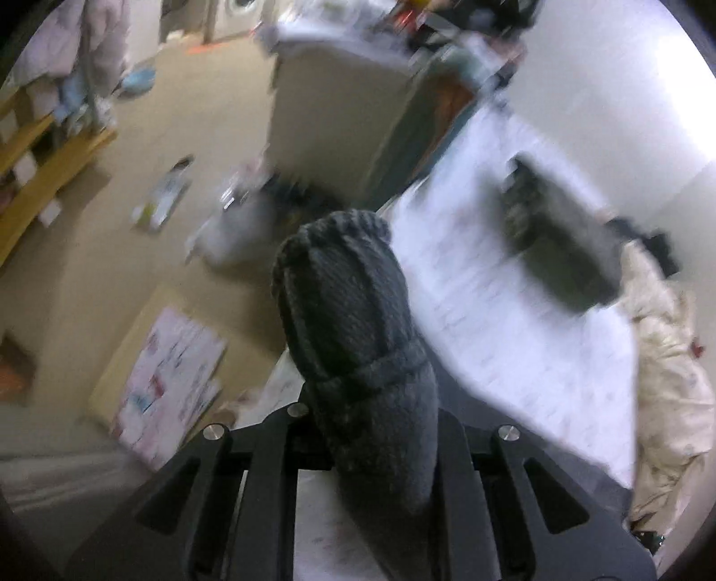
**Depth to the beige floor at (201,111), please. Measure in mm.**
931 mm.

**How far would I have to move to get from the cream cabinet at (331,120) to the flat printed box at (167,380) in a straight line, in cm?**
67.6 cm.

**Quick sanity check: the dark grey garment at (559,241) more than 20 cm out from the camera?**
Yes.

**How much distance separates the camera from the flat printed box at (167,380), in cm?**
43.0 cm.

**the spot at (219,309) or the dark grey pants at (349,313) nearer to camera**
The dark grey pants at (349,313).

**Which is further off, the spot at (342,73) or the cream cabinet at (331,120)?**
The cream cabinet at (331,120).

